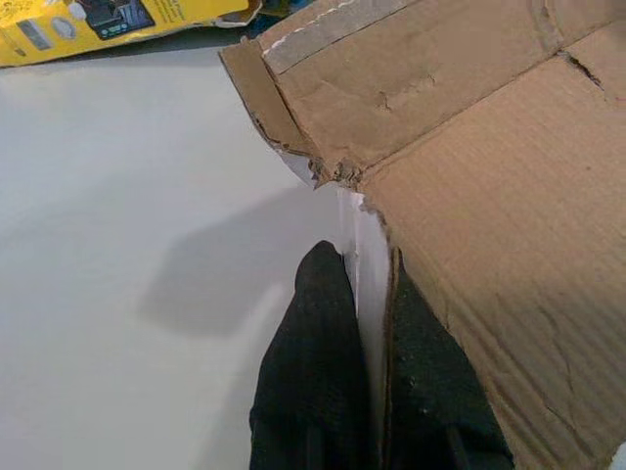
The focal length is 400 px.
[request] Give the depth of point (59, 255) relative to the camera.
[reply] 6.3 inches
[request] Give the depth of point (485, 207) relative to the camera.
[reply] 4.7 inches
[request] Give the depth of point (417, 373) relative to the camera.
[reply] 2.4 inches
